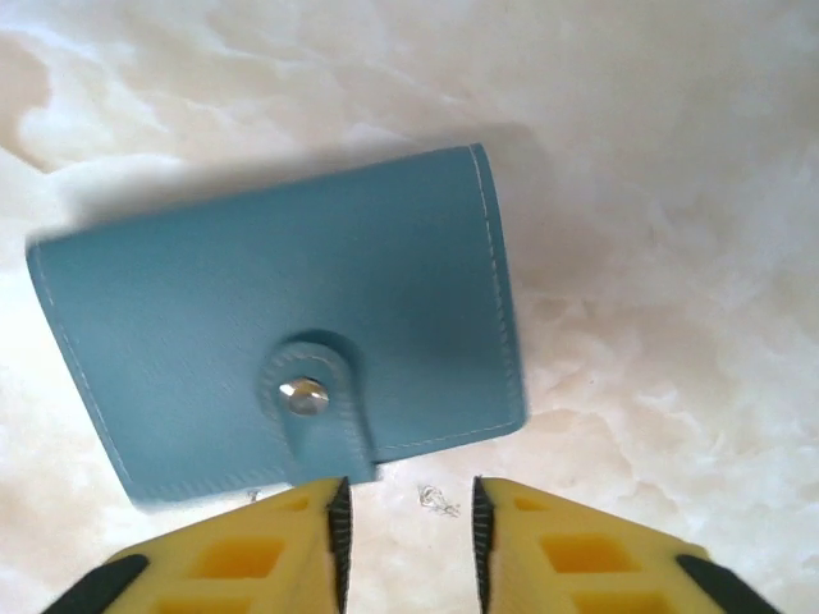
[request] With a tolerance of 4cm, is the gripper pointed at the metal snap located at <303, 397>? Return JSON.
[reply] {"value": true}
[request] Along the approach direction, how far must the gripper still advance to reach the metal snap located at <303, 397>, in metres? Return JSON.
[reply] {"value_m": 0.030}
